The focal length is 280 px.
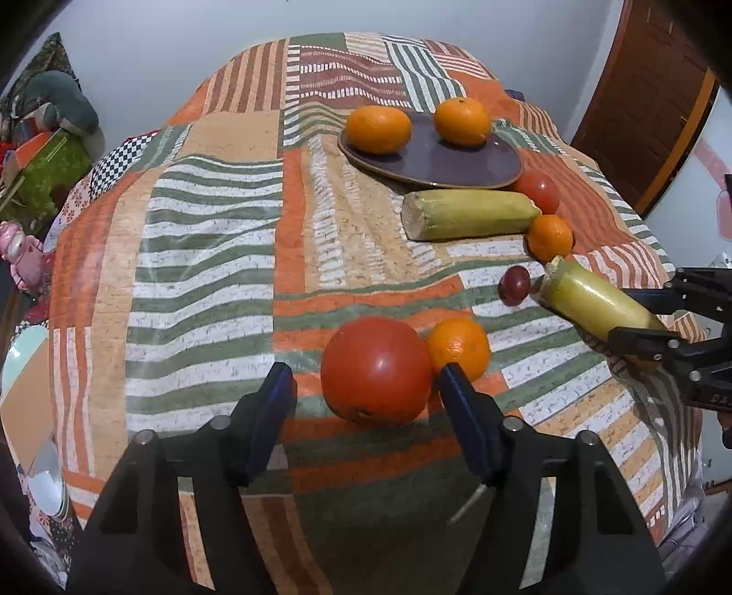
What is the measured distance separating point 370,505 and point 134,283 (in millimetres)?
211

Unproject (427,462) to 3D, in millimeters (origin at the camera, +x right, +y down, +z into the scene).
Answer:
(27, 76, 110)

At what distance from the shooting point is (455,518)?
9.0cm

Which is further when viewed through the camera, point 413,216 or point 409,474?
point 413,216

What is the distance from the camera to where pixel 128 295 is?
15.3cm

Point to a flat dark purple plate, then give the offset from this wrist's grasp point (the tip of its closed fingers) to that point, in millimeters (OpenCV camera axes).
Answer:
[435, 160], offset (68, -169, 121)

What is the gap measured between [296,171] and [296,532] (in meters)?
0.273

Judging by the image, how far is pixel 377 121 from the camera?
0.219 m

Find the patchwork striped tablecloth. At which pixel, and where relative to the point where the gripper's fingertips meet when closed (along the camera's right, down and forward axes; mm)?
(206, 256), offset (-116, -63, 49)

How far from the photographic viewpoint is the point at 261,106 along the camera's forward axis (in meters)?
0.304

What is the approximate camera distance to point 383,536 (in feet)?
0.287

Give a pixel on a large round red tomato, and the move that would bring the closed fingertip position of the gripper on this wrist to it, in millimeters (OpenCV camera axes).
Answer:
[376,370], offset (4, -7, -28)

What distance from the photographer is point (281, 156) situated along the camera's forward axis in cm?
26.1

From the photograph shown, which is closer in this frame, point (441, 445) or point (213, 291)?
point (441, 445)

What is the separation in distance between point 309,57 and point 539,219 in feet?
1.376

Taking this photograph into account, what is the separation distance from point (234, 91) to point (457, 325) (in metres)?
0.435

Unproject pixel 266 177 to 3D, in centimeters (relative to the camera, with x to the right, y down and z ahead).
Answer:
(-9.6, -11.3, 24.1)

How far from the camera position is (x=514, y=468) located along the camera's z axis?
0.178ft

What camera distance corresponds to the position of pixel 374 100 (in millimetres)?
339

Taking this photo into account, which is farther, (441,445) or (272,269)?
(272,269)

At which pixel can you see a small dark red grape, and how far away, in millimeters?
(515,285), 154 millimeters

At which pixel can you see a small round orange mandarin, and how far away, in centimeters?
(459, 348), 12.1 centimeters
